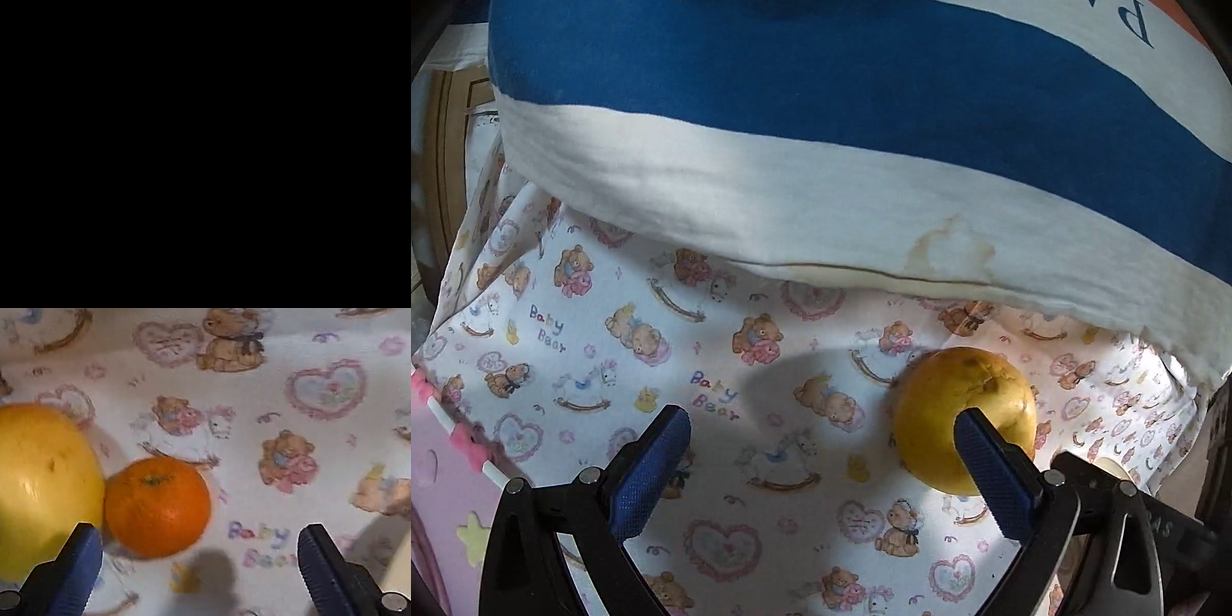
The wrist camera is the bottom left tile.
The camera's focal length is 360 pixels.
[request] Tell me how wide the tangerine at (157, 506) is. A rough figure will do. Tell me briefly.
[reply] For the tangerine at (157, 506), the width is 0.05 meters.
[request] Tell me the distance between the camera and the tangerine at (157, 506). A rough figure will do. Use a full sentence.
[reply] Seen from the camera, the tangerine at (157, 506) lies at a depth of 0.15 meters.
